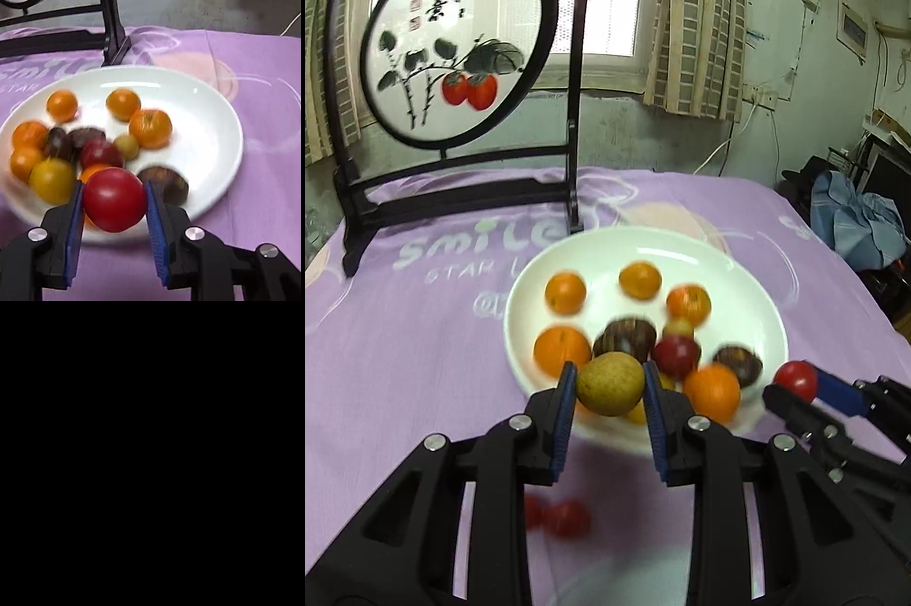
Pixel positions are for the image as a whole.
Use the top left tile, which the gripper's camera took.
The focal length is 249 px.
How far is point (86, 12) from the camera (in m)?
0.387
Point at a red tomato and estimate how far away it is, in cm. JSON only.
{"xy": [114, 199], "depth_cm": 10.3}
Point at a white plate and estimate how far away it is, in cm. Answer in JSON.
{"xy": [217, 119], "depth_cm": 24.7}
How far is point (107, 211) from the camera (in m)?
0.102
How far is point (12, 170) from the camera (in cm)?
21.3
